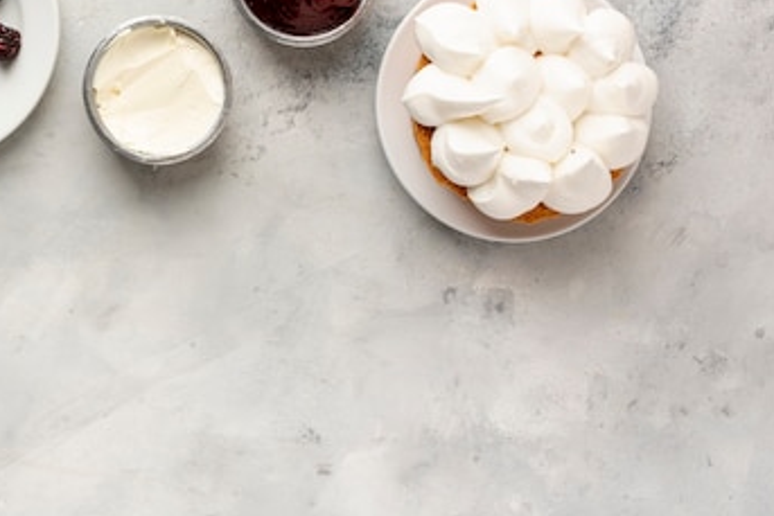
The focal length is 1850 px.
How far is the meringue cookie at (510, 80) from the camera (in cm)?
81.7
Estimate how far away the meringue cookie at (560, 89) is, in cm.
82.3
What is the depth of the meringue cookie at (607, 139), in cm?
82.9
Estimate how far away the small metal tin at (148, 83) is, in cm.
86.6
